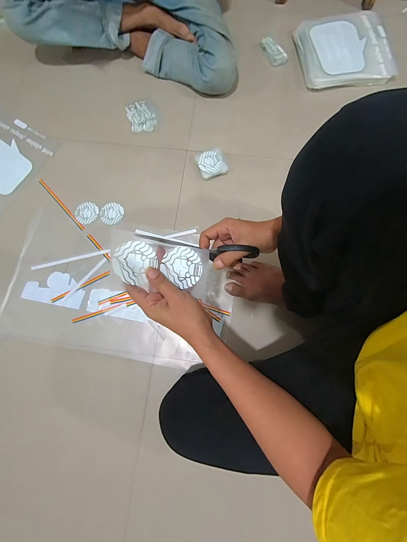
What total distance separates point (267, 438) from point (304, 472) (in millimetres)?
54

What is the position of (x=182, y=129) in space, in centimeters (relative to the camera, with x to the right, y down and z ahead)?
(-6.6, -43.7, 71.8)

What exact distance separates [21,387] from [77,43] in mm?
1009

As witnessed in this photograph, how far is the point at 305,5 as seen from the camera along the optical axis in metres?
0.789

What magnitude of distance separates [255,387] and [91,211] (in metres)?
0.622

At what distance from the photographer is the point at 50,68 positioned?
77.7cm

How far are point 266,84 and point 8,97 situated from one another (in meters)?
0.833

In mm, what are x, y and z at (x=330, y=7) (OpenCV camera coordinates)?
(431, -897, 792)

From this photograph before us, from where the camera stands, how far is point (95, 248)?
2.121 feet

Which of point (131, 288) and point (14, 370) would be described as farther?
point (14, 370)

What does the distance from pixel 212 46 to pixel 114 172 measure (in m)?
0.445

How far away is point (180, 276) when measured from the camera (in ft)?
1.259

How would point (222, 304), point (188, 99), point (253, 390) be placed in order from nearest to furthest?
point (253, 390)
point (222, 304)
point (188, 99)

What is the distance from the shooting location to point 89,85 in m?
0.772

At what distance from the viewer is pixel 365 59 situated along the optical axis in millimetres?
701

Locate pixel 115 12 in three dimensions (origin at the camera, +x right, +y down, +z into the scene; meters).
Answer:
(-0.260, -0.760, 0.686)

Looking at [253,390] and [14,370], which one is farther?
[14,370]

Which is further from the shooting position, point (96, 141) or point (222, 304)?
point (96, 141)

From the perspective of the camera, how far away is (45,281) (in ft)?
2.089

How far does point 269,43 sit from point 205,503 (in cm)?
157.7

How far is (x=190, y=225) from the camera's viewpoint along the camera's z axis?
2.158 ft

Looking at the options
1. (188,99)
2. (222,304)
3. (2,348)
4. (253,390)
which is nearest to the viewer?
(253,390)

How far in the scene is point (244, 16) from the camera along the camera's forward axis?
82.1 cm
